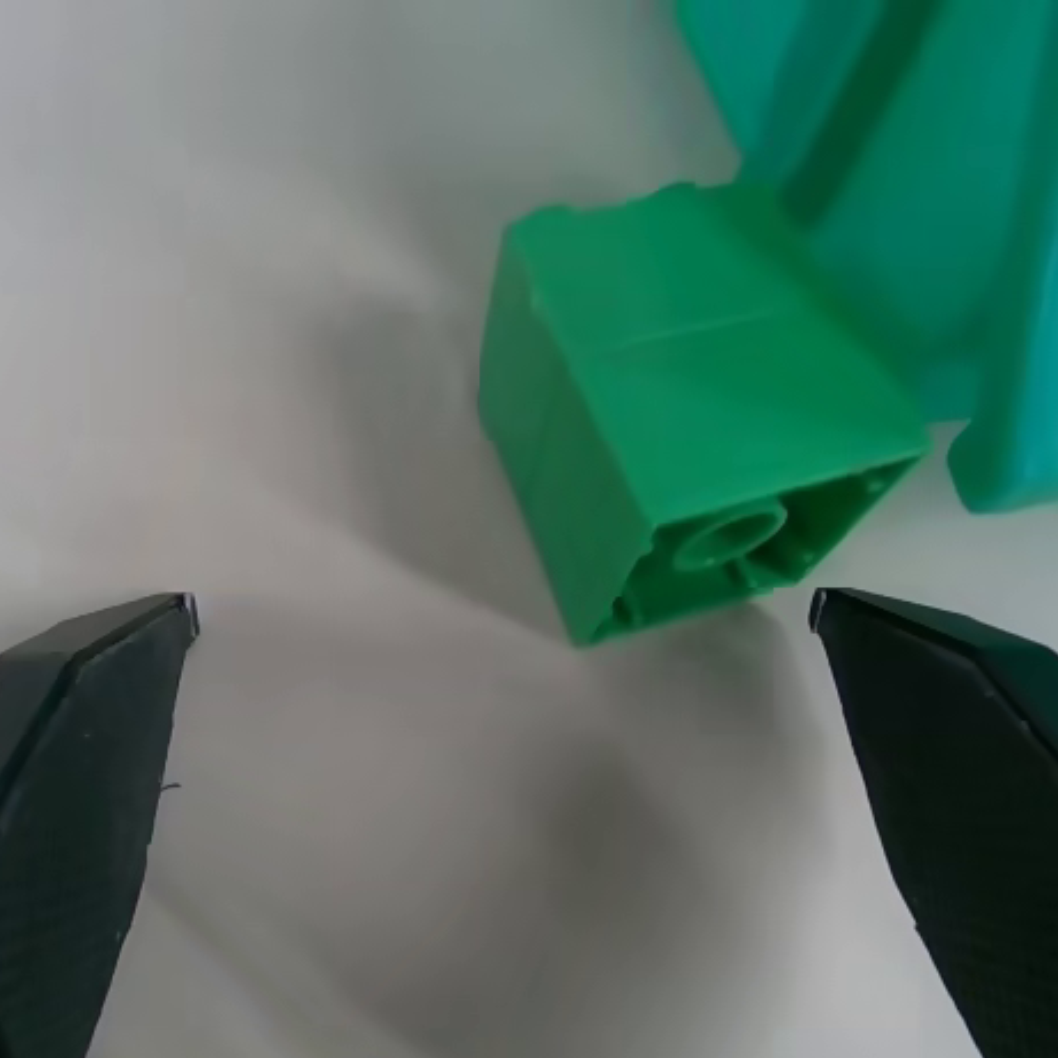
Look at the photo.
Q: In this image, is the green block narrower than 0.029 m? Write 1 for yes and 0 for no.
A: 0
